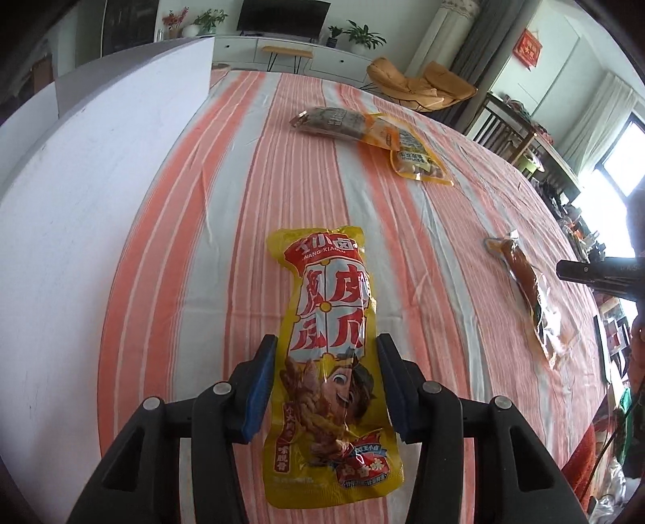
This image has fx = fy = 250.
Input: What's the distance to the surface at (341,362) from the camera position in mm? Return JSON.
Output: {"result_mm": 98}
Input: In this picture, how far from the camera is the surface at (268,158) in mm? Return JSON.
Output: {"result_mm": 207}
Input: Is the surface at (464,354) nearer the camera than the surface at (314,483) is? Return JSON.
Output: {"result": false}
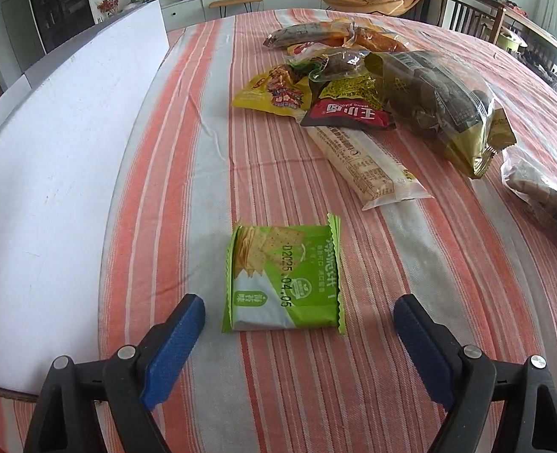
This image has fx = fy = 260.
Input: What's the distance to the surface at (372,379) from the camera position in mm? Return JSON.
Output: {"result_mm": 94}
Input: In this picture, how far from the camera is the surface at (482,37) in mm? Return JSON.
Output: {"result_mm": 1111}
Input: Is the surface at (189,291) nearer the camera than the surface at (265,46) is? Return JSON.
Output: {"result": true}
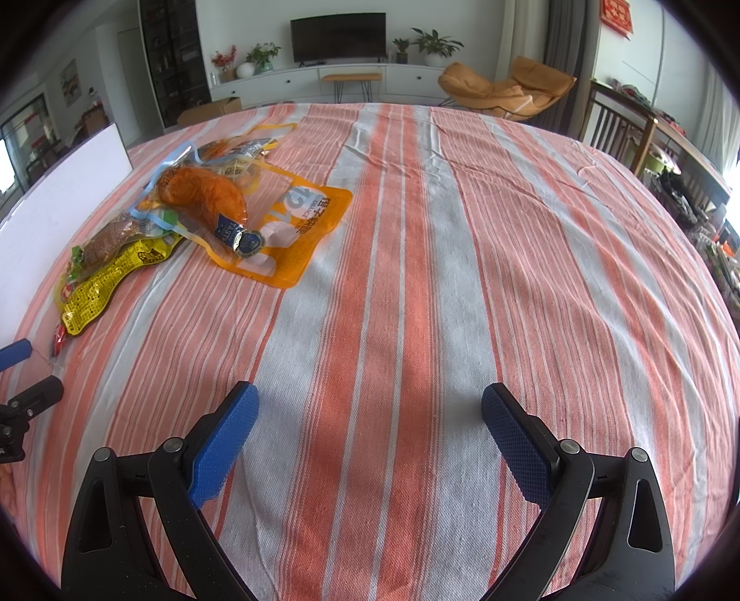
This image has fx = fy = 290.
Input: What's the distance to the surface at (269,294) from the camera position in mm? Return JSON.
Output: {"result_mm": 147}
Input: In this picture, how far from the camera is the surface at (255,404) in mm? Return JSON.
Output: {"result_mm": 107}
Input: Is the surface at (318,423) nearer the camera than the surface at (245,101) is? Return JSON.
Output: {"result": true}
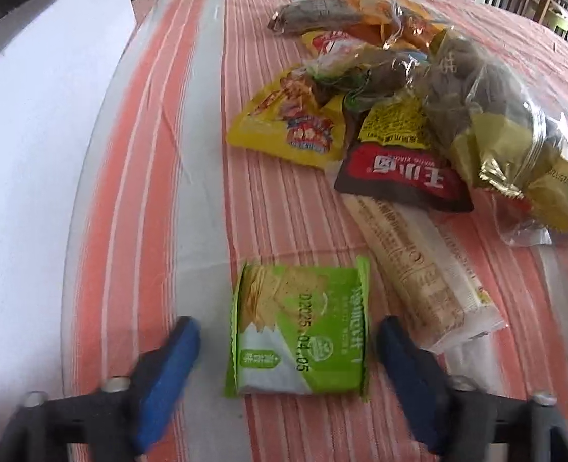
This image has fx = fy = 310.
Input: What's the distance to the surface at (445,268) from the camera position in mm? Return JSON.
Output: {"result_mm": 112}
Input: In this picture, how far from the camera is the surface at (346,5) in mm? Return JSON.
Output: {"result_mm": 242}
Input: Is the surface at (406,53) nearer the camera than the surface at (391,134) is? Return JSON.
Output: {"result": false}
